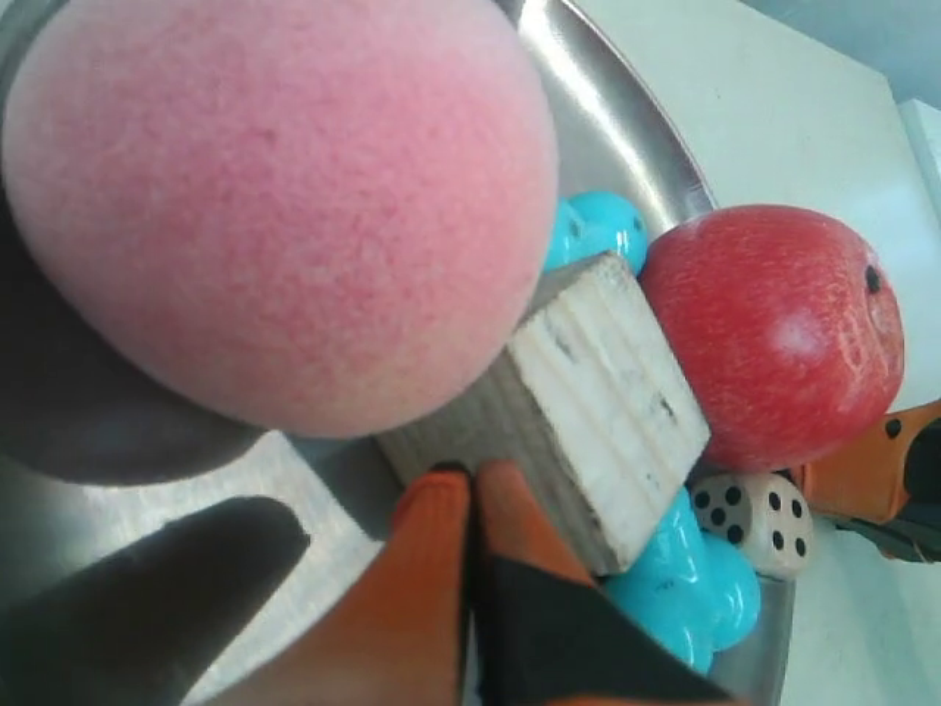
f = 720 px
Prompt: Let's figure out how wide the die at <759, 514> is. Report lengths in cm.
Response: 3.7 cm

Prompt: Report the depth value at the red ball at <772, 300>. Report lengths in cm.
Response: 19.0 cm

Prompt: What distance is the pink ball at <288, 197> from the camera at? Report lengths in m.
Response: 0.083 m

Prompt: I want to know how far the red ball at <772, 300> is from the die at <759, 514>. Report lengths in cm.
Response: 6.8 cm

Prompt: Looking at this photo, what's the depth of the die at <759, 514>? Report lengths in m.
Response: 0.216 m

